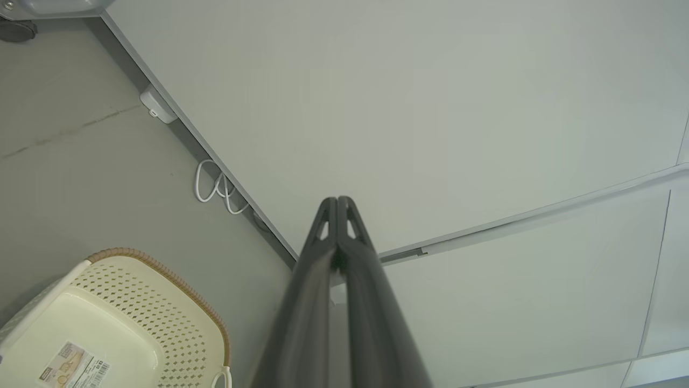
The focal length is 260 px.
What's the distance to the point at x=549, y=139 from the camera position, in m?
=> approximately 0.667 m
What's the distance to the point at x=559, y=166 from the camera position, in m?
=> approximately 0.706 m
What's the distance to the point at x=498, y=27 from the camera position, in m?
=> approximately 0.537 m
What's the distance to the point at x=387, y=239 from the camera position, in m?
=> approximately 0.886 m
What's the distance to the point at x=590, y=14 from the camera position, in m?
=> approximately 0.511 m
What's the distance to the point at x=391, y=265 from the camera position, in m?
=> approximately 0.950 m
